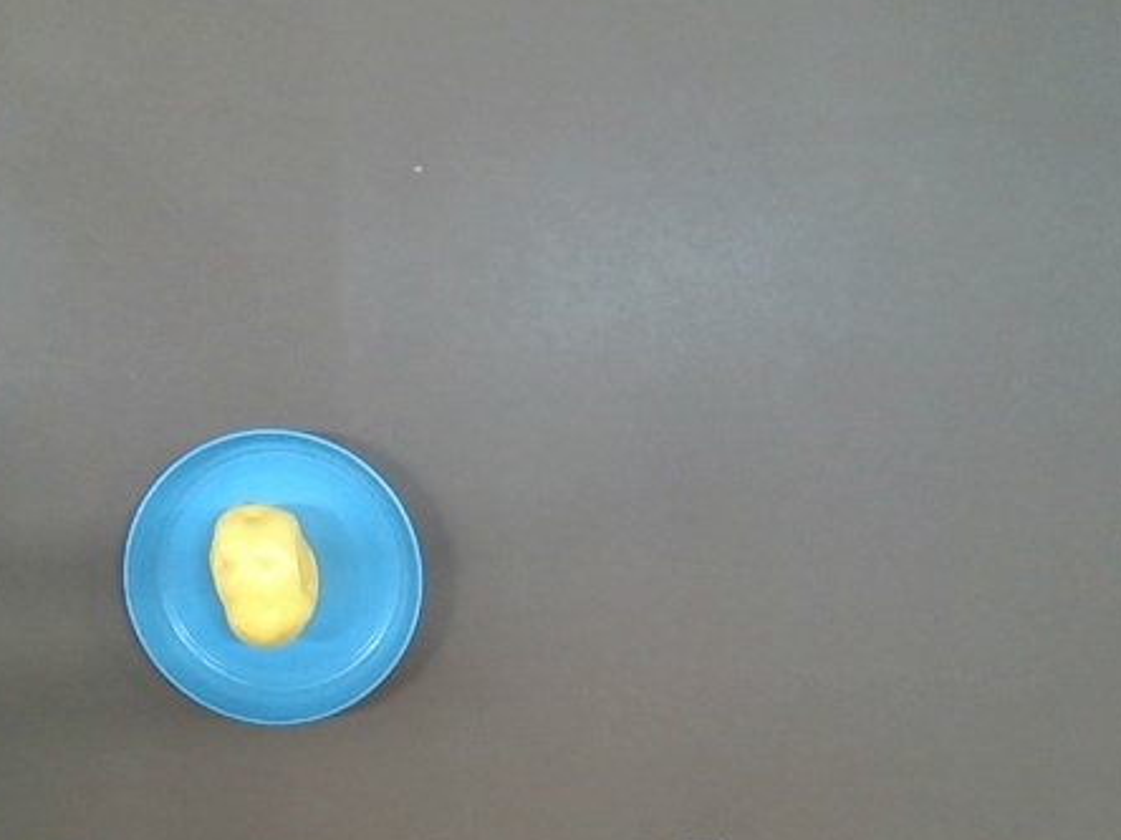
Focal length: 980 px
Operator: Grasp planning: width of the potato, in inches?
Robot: 2.6 inches.
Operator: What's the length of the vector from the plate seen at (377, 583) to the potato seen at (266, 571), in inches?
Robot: 3.1 inches.
